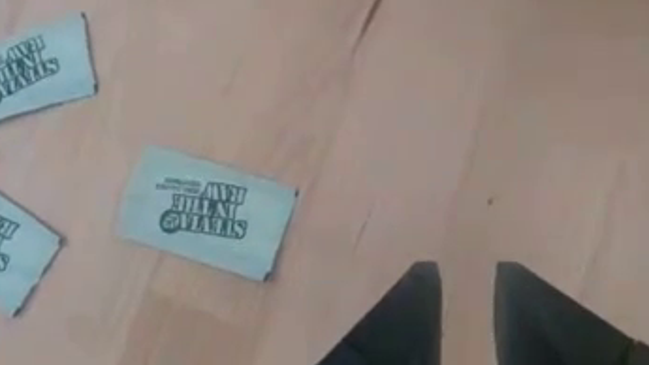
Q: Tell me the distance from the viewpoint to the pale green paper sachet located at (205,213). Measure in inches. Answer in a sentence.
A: The camera is separated from the pale green paper sachet located at (205,213) by 8.7 inches.
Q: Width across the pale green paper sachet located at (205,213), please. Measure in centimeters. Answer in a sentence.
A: Side to side, the width of the pale green paper sachet located at (205,213) is about 3.5 centimeters.
